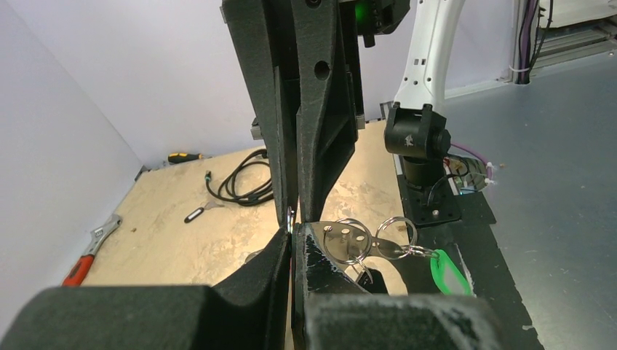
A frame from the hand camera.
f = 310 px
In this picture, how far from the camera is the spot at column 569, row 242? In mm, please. 390 mm
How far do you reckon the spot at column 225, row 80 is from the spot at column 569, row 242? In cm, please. 72.8 cm
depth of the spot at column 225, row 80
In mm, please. 762 mm
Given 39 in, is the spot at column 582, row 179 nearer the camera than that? yes
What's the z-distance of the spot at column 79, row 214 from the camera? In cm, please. 74.4 cm
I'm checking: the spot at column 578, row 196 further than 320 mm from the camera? yes
